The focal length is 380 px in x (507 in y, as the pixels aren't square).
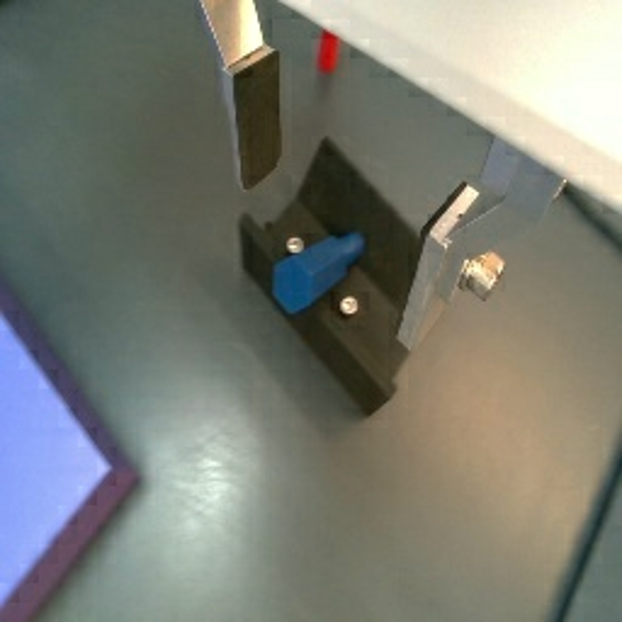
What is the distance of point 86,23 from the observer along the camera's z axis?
321 millimetres

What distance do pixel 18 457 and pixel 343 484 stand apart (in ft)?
0.578

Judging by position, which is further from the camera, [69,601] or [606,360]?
[606,360]

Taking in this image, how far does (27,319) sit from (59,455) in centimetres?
9.9

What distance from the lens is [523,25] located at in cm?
6.3

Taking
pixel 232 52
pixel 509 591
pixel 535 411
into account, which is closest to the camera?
pixel 232 52

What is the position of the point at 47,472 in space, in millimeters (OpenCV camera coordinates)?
(-121, 56, 178)

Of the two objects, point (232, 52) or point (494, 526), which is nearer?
point (232, 52)

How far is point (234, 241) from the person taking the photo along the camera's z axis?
0.281m

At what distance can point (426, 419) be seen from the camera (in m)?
0.260

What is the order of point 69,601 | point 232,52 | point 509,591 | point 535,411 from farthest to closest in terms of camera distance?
point 535,411 > point 509,591 > point 69,601 > point 232,52

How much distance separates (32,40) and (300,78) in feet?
0.725

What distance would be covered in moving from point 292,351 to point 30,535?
159 millimetres

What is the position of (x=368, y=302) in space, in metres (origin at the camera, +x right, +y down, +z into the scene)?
(0.046, -0.006, 0.271)

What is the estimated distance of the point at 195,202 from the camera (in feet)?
0.938

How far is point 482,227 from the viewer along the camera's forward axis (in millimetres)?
98

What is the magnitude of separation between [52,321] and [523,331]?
0.336 meters

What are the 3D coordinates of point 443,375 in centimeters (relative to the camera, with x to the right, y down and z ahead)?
(10.0, 3.3, 27.0)

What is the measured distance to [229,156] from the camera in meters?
0.301

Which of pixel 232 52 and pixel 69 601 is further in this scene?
pixel 69 601

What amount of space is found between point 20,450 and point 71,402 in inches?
1.12

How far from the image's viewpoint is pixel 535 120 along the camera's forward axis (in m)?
0.062

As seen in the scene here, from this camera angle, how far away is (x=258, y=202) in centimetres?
29.2
